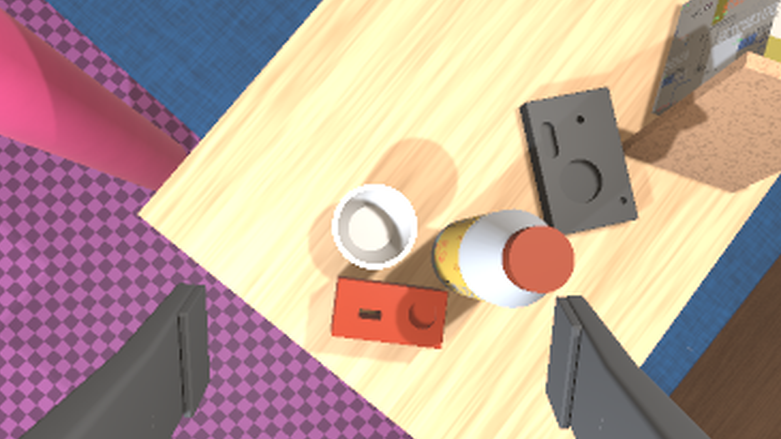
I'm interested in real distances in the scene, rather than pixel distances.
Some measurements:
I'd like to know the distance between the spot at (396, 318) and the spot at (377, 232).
about 7 centimetres
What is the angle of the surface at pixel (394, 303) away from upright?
about 90 degrees
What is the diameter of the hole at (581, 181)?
about 3 centimetres
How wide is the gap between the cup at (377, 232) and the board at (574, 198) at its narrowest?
about 9 centimetres
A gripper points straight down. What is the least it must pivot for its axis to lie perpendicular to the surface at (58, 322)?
about 0 degrees
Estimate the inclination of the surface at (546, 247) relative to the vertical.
about 90 degrees
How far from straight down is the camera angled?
about 6 degrees
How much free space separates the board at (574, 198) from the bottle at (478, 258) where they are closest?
about 3 centimetres
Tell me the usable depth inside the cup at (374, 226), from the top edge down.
about 3 centimetres
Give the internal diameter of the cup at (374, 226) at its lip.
about 5 centimetres
